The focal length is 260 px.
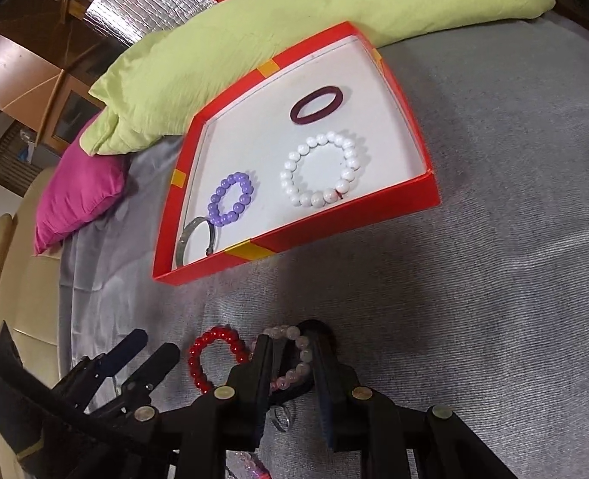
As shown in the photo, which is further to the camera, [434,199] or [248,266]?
[248,266]

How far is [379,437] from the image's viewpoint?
0.053 meters

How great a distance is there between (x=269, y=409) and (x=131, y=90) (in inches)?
19.29

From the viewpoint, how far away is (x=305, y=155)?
207mm

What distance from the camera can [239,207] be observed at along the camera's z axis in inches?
8.91

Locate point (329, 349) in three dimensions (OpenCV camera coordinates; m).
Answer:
(0.015, 0.046, 0.104)

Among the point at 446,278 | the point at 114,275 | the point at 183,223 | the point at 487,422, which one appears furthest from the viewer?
the point at 114,275

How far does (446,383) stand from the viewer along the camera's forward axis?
0.096 m

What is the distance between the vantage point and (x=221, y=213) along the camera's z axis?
0.250m

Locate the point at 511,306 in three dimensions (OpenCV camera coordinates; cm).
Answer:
(10.5, 2.8, 9.2)

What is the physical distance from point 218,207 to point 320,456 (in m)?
0.232

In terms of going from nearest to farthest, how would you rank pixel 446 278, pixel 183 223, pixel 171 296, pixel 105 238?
1. pixel 446 278
2. pixel 171 296
3. pixel 183 223
4. pixel 105 238

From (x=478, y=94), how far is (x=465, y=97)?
0.045 ft

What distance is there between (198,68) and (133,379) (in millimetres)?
378

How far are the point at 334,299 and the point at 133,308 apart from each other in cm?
28.6

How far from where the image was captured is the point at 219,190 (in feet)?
0.841

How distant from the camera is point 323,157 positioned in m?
0.195

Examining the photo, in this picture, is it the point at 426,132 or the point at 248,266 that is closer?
the point at 426,132

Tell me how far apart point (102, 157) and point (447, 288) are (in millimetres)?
644

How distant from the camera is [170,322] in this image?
23.5 centimetres

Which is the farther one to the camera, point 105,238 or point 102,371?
point 105,238

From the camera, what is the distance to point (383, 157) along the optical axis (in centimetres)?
16.5

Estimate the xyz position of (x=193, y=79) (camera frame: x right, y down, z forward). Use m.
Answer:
(-0.142, -0.237, 0.313)
